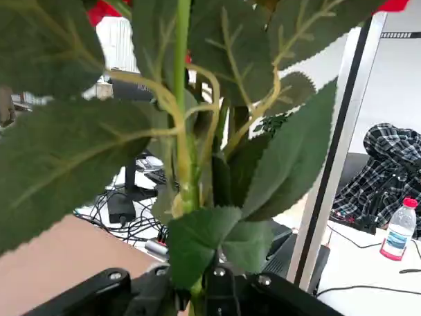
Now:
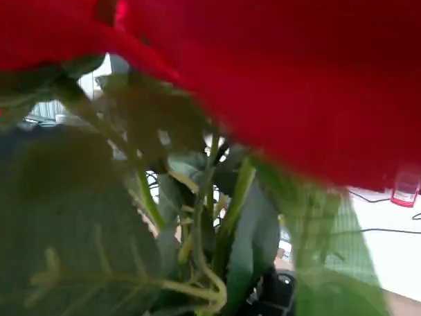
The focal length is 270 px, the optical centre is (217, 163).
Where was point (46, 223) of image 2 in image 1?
out of view
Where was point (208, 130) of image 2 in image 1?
out of view
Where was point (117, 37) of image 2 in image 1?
out of view
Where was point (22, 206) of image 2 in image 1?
out of view
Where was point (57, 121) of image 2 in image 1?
out of view
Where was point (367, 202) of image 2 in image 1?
[357, 248]
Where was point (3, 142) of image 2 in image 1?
out of view
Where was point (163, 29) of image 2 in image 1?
out of view
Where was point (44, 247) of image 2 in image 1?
out of view
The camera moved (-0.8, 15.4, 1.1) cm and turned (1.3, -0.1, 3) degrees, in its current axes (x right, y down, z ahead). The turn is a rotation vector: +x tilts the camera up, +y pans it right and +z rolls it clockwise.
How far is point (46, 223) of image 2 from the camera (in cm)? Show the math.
Match in image 1: out of view, so can't triangulate
Estimated depth ≈ 6.5 cm
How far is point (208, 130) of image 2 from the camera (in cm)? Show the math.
Match in image 1: out of view, so can't triangulate
Estimated depth ≈ 9.8 cm
